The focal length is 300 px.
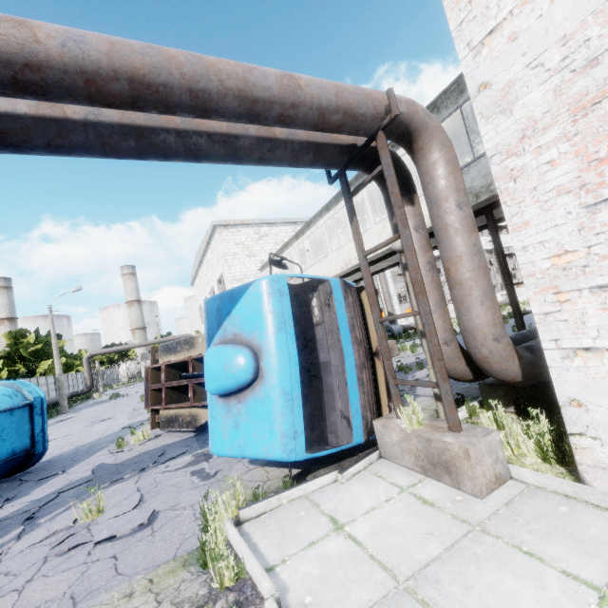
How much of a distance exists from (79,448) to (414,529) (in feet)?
39.1

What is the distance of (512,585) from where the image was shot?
237cm

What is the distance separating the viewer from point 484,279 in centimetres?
434

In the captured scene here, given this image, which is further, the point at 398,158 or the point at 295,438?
the point at 398,158

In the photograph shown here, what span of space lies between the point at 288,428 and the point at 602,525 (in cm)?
333

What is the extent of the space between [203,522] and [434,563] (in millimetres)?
2743

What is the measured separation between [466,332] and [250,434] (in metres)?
3.56

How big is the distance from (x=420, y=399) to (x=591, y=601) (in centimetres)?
553

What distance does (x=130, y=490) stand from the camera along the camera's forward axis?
5.75 metres

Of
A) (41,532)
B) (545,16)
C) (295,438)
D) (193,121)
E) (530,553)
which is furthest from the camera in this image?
(41,532)

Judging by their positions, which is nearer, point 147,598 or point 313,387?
point 147,598

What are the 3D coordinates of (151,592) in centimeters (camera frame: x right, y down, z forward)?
(-157, 297, 314)

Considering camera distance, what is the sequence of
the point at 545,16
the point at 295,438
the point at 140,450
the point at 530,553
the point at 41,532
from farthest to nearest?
the point at 140,450 → the point at 41,532 → the point at 295,438 → the point at 545,16 → the point at 530,553

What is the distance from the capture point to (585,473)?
3.17 metres

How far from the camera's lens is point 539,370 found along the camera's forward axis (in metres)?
4.50

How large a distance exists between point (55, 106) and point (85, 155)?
1.60 ft

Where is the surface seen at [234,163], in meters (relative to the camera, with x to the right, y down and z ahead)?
(-1.00, -2.00, 4.34)

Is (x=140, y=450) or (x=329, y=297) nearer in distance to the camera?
(x=329, y=297)

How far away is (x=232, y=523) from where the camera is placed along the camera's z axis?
3779mm

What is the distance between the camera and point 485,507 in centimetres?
328

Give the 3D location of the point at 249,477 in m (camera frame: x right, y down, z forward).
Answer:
(-0.96, 3.04, 5.32)

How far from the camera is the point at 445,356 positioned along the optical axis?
199 inches

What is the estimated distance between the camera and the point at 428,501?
361cm
